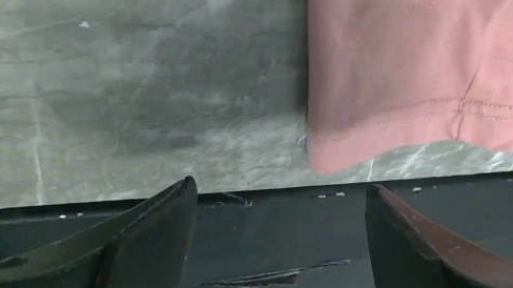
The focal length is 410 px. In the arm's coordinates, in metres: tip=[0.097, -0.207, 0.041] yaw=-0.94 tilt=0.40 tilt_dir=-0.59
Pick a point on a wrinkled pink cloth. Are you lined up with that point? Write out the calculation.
Wrinkled pink cloth: pixel (464, 2)
Going straight down, the gripper lands at: (252, 129)
Gap right in the picture ~ 0.090 m
Gap up in the picture ~ 0.043 m
Picture right, in the arm's axes = (cos(yaw), sin(yaw)) = (cos(-0.94), sin(-0.94)) = (0.590, -0.808)
Picture up, in the arm's axes = (-sin(yaw), cos(yaw)) = (0.808, 0.590)
Move = gap right * picture right + gap up * picture up = 0.090 * (0.590, -0.808) + 0.043 * (0.808, 0.590) = (0.088, -0.047) m
Goal = tip + move = (0.097, -0.207) + (0.088, -0.047) = (0.185, -0.254) m
Length of the move = sqrt(0.088**2 + (-0.047)**2) = 0.100 m
Lined up (within 0.02 m)? 0.100 >= 0.02, so no
